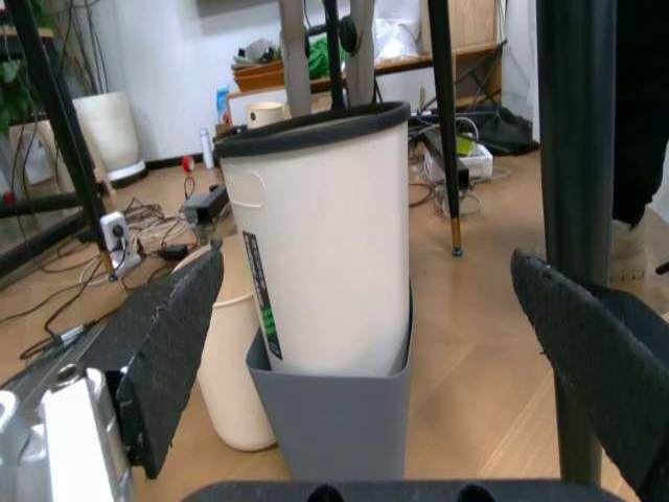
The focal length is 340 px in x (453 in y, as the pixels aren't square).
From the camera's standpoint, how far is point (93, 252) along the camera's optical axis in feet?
4.950

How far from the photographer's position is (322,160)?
30.3 cm

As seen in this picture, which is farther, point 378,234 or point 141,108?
point 141,108

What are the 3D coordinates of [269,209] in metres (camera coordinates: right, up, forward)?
(-0.061, 0.030, 0.328)

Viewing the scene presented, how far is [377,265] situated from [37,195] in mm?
2695

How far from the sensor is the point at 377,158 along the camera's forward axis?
0.322 metres

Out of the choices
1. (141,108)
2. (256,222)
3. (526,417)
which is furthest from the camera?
(141,108)

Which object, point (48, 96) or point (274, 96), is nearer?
point (48, 96)

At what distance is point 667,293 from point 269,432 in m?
0.926

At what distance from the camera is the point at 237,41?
8.173 ft

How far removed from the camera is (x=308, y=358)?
0.379 m

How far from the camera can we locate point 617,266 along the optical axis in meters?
0.818

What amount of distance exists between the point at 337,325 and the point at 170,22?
2827 millimetres

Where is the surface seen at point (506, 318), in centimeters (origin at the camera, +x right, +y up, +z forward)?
(40.9, -11.9, 78.8)

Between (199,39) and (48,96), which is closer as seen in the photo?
(48,96)

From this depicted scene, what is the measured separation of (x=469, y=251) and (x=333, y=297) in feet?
2.713

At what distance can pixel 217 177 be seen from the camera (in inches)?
91.24

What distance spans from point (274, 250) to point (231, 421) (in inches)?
13.59

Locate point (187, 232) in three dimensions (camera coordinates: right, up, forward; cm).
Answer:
(-66.0, 6.2, 153.3)

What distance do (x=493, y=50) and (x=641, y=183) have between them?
1.605m

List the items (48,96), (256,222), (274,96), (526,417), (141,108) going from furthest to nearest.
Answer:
(141,108) → (274,96) → (48,96) → (526,417) → (256,222)

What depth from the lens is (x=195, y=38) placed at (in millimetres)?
2531

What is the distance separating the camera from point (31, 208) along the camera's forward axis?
1855 millimetres
